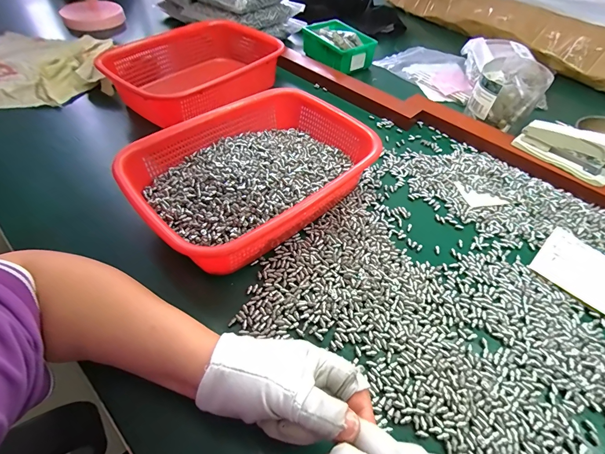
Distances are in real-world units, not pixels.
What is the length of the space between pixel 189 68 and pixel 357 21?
0.47m

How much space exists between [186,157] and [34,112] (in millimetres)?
335

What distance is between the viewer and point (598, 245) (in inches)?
15.28

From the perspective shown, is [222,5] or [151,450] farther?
[222,5]

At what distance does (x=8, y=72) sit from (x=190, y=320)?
26.35 inches

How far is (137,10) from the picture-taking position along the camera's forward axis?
107.7cm

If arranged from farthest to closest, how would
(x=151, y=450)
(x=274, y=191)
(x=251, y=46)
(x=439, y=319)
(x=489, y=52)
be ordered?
1. (x=251, y=46)
2. (x=489, y=52)
3. (x=274, y=191)
4. (x=439, y=319)
5. (x=151, y=450)

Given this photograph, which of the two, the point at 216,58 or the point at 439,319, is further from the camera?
the point at 216,58

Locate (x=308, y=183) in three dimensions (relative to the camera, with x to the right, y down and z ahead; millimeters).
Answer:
(8, -56, 409)

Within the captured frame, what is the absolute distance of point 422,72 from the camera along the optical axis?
0.66 metres

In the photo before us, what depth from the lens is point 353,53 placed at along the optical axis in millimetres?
635

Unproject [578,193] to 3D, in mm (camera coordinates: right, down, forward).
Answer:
(382, -46, 439)

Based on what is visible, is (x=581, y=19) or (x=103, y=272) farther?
(x=581, y=19)

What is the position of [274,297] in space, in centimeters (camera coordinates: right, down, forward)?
(-2.9, 7.3, 32.8)

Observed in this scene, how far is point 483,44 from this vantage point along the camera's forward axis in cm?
61.9

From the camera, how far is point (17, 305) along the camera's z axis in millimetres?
230

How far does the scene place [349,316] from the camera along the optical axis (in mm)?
320

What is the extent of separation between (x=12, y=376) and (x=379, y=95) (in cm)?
61.4

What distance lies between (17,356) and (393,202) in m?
0.40

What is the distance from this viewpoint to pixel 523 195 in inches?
17.22

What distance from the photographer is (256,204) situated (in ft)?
1.20

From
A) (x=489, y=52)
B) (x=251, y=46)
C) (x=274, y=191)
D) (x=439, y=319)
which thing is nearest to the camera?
(x=439, y=319)

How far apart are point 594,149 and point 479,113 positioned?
0.17m
